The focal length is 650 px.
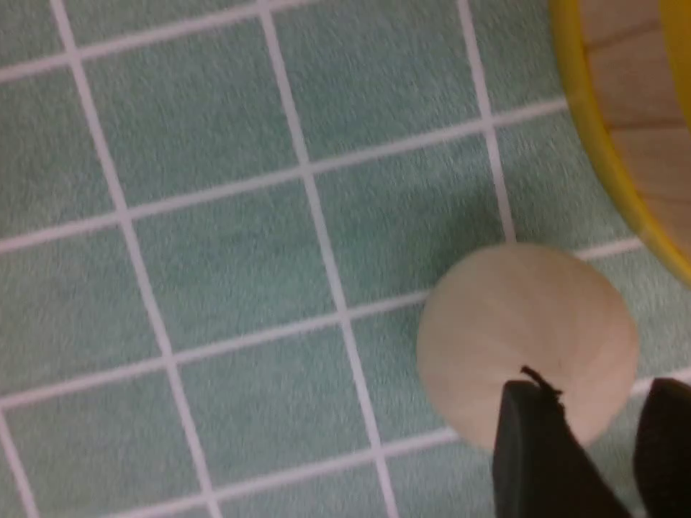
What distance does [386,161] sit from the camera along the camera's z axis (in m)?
0.168

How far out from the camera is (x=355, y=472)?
181 mm

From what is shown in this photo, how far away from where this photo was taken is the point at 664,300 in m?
0.178

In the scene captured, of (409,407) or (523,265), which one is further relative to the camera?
(409,407)

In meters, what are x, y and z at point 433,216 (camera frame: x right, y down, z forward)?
(0.023, -0.011, 0.171)

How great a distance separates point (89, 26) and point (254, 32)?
0.131 feet

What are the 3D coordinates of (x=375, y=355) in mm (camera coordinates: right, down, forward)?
(8, 26, 176)

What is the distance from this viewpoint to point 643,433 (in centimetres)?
11.0

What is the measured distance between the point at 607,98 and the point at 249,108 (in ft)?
0.280

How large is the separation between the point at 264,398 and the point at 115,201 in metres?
0.065

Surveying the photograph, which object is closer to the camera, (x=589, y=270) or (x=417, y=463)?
(x=589, y=270)

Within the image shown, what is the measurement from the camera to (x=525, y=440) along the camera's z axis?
95 millimetres

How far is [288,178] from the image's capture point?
6.61 inches

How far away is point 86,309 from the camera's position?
17.1 cm

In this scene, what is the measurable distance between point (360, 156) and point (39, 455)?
118 mm

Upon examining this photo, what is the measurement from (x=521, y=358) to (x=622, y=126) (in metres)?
0.057

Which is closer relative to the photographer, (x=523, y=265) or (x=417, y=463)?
(x=523, y=265)

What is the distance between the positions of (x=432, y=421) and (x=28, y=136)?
0.130m

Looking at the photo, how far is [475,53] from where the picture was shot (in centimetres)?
16.5

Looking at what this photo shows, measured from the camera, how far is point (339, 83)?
165 mm

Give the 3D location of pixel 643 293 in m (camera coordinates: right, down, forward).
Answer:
(0.081, 0.009, 0.177)
